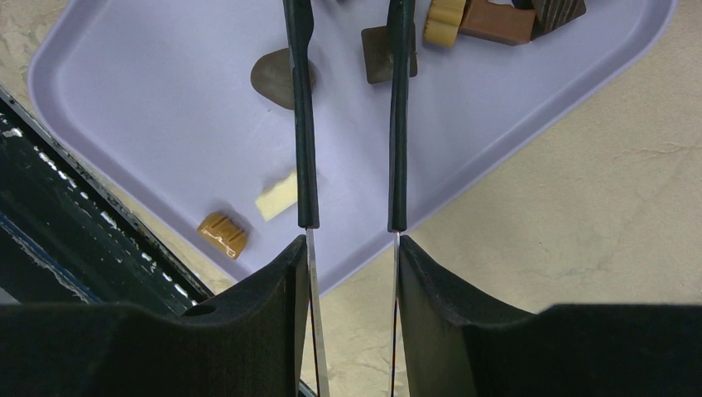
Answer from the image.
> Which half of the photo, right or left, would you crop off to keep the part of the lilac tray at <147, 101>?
right
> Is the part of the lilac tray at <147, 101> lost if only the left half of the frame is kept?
no
